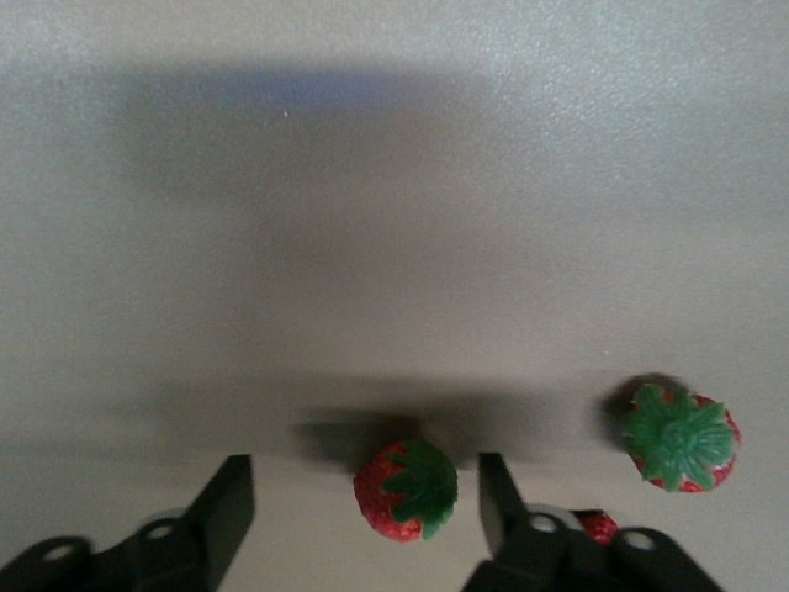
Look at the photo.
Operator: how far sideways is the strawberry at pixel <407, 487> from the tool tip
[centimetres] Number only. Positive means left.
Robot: -1.4
